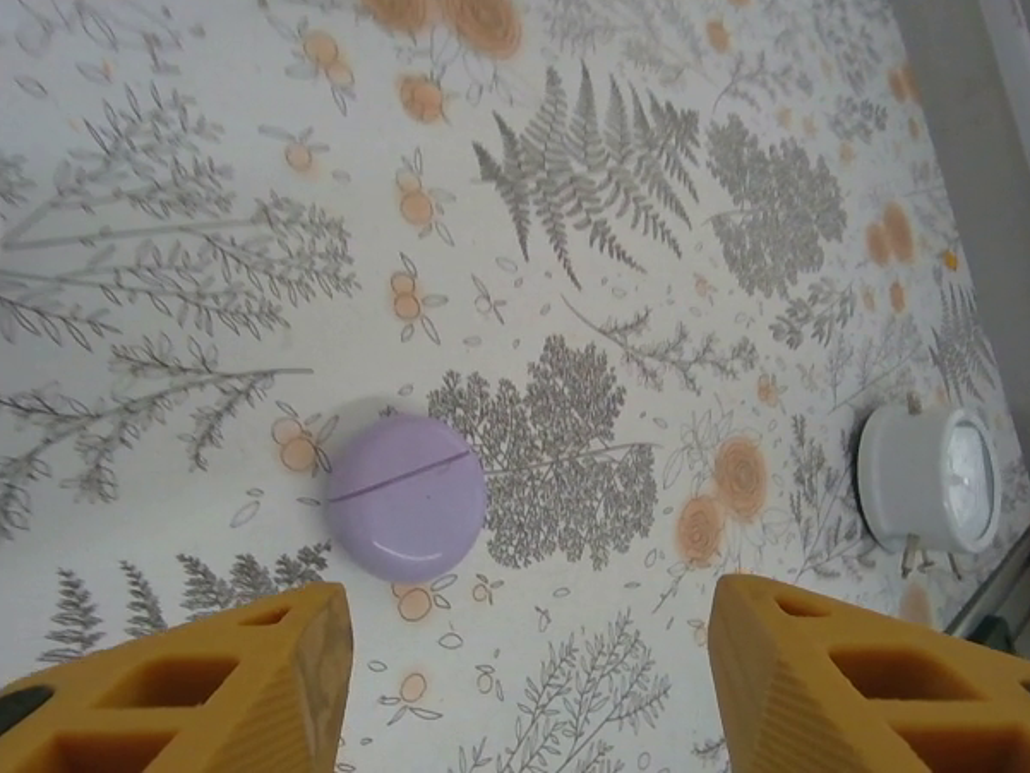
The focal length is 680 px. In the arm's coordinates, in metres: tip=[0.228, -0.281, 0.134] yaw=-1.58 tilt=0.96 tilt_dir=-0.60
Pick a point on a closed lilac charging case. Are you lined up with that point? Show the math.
Closed lilac charging case: at (405, 496)
Where the gripper would land, going straight down: (264, 596)
Error right in the image ≈ 0.031 m
Error up in the image ≈ 0.027 m
Image right, in the arm's axes = (cos(yaw), sin(yaw)) = (cos(-1.58), sin(-1.58)) = (-0.009, -1.000)
Image up, in the arm's axes = (-sin(yaw), cos(yaw)) = (1.000, -0.009)
Move = error right × image right + error up × image up = 0.031 × (-0.009, -1.000) + 0.027 × (1.000, -0.009) = (0.027, -0.031) m
Goal = tip + move = (0.228, -0.281) + (0.027, -0.031) = (0.255, -0.312) m
Length of the move = √(0.027² + (-0.031)²) = 0.041 m
Lined up (within 0.02 m)? 0.041 ≥ 0.02, so no
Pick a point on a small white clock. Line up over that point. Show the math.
Small white clock: at (928, 479)
Where the gripper would land, going straight down: (264, 596)
Error right in the image ≈ 0.326 m
Error up in the image ≈ 0.050 m
Image right, in the arm's axes = (cos(yaw), sin(yaw)) = (cos(-1.58), sin(-1.58)) = (-0.009, -1.000)
Image up, in the arm's axes = (-sin(yaw), cos(yaw)) = (1.000, -0.009)
Move = error right × image right + error up × image up = 0.326 × (-0.009, -1.000) + 0.050 × (1.000, -0.009) = (0.047, -0.326) m
Goal = tip + move = (0.228, -0.281) + (0.047, -0.326) = (0.275, -0.607) m
Length of the move = √(0.047² + (-0.326)²) = 0.329 m
Lined up before moving (within 0.02 m)? 0.329 ≥ 0.02, so no
